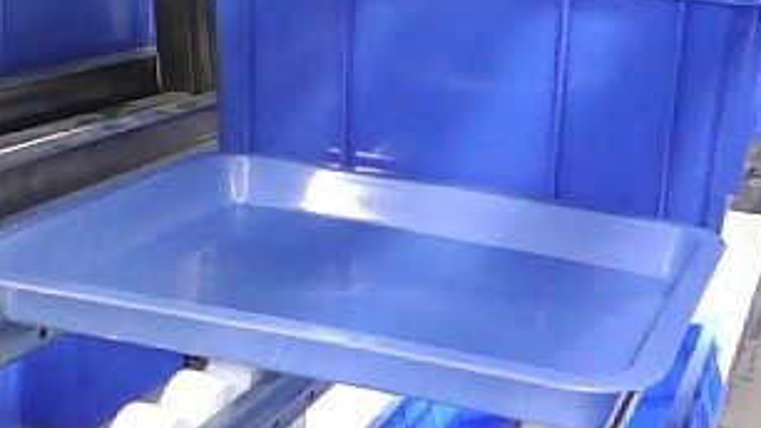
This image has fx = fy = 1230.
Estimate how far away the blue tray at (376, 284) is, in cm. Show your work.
True span: about 32.6 cm
Edges: (14, 224), (679, 335)
Apparent span = sqrt((679 - 14)^2 + (335 - 224)^2) = 674 px
Distance from the camera = focal length * true span / apparent span = 1230 * 32.6 / 674 = 59.5 cm
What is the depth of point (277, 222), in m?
0.743
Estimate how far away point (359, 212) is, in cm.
75.1
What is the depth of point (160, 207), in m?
0.711
